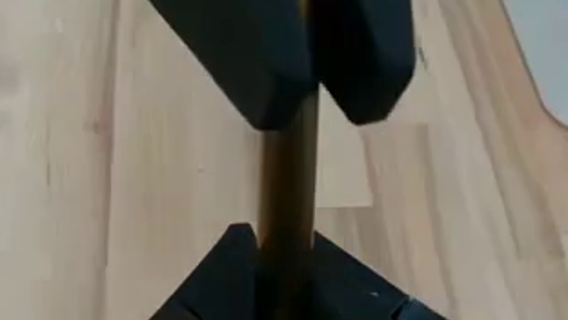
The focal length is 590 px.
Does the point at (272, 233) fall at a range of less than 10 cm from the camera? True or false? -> True.
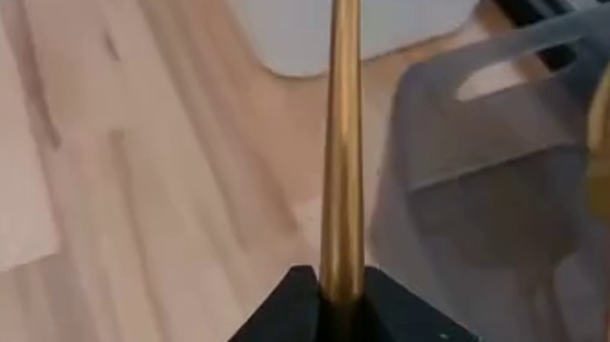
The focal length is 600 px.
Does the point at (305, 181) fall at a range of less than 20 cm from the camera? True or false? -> False.
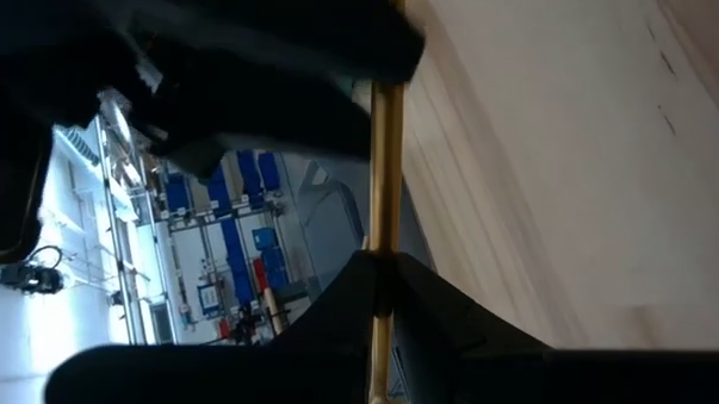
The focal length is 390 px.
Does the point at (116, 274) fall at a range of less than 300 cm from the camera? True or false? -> False.
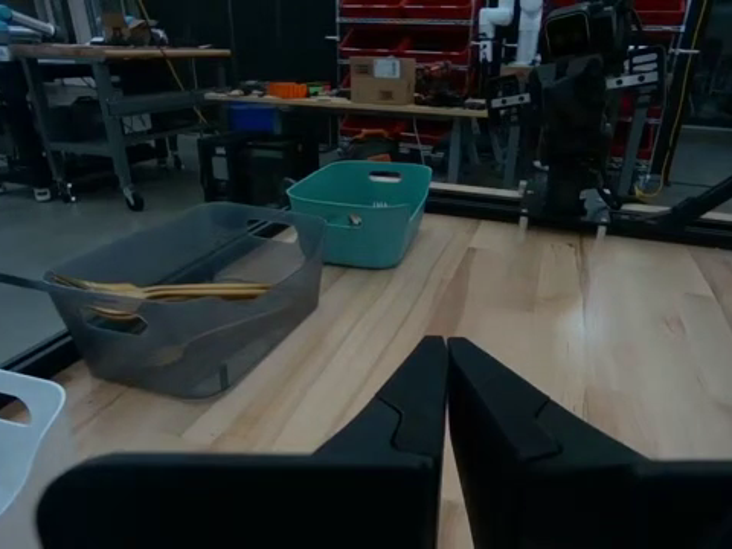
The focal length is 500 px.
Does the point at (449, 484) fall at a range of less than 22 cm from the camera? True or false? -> False.
